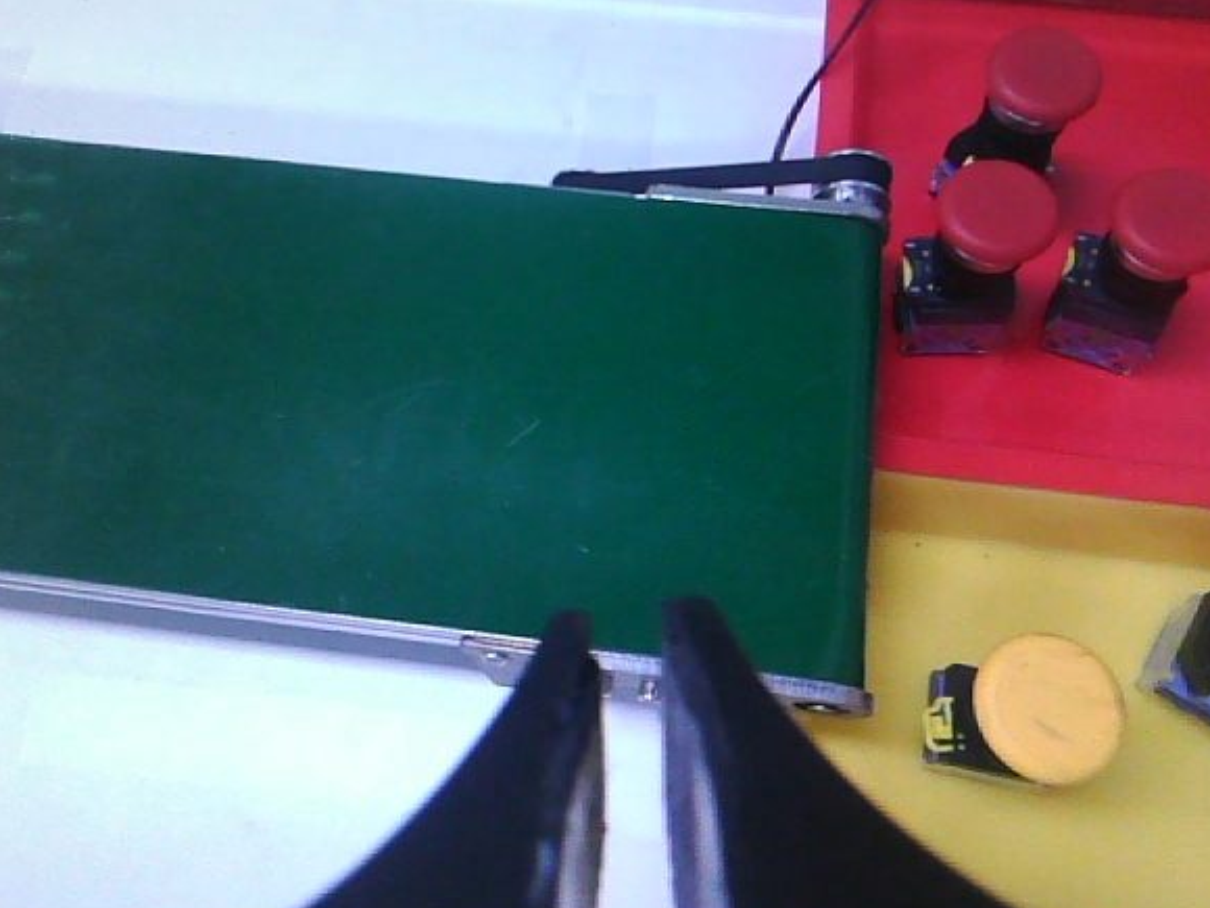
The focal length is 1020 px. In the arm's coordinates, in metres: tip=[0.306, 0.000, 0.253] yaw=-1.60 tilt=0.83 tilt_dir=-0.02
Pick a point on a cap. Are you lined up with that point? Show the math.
Cap: pixel (1048, 700)
Where the gripper would land if lowered straight down: (657, 846)
Gap right in the picture: about 0.101 m
Gap up in the picture: about 0.028 m
Picture right, in the arm's axes = (cos(yaw), sin(yaw)) = (cos(-1.60), sin(-1.60)) = (-0.029, -1.000)
Picture up, in the arm's axes = (-sin(yaw), cos(yaw)) = (1.000, -0.029)
Move = gap right * picture right + gap up * picture up = 0.101 * (-0.029, -1.000) + 0.028 * (1.000, -0.029) = (0.025, -0.102) m
Target = tip + move = (0.306, 0.000) + (0.025, -0.102) = (0.331, -0.102) m
Distance to move = sqrt(0.025^2 + (-0.102)^2) = 0.105 m
Lined up (within 0.02 m)? 0.105 >= 0.02, so no
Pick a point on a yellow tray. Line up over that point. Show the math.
Yellow tray: pixel (1177, 838)
Where the gripper would land if lowered straight down: (657, 846)
Gap right in the picture: about 0.160 m
Gap up in the picture: about 0.001 m
Picture right, in the arm's axes = (cos(yaw), sin(yaw)) = (cos(-1.60), sin(-1.60)) = (-0.029, -1.000)
Picture up, in the arm's axes = (-sin(yaw), cos(yaw)) = (1.000, -0.029)
Move = gap right * picture right + gap up * picture up = 0.160 * (-0.029, -1.000) + 0.001 * (1.000, -0.029) = (-0.004, -0.160) m
Target = tip + move = (0.306, 0.000) + (-0.004, -0.160) = (0.302, -0.160) m
Distance to move = sqrt((-0.004)^2 + (-0.160)^2) = 0.160 m
Lined up to begin with (within 0.02 m)? 0.160 >= 0.02, so no
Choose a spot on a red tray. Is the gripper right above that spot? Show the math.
Red tray: pixel (1196, 431)
Where the gripper would land if lowered straight down: (657, 846)
Gap right in the picture: about 0.197 m
Gap up in the picture: about 0.135 m
Picture right, in the arm's axes = (cos(yaw), sin(yaw)) = (cos(-1.60), sin(-1.60)) = (-0.029, -1.000)
Picture up, in the arm's axes = (-sin(yaw), cos(yaw)) = (1.000, -0.029)
Move = gap right * picture right + gap up * picture up = 0.197 * (-0.029, -1.000) + 0.135 * (1.000, -0.029) = (0.129, -0.201) m
Target = tip + move = (0.306, 0.000) + (0.129, -0.201) = (0.435, -0.201) m
Distance to move = sqrt(0.129^2 + (-0.201)^2) = 0.239 m
Lined up (within 0.02 m)? 0.239 >= 0.02, so no
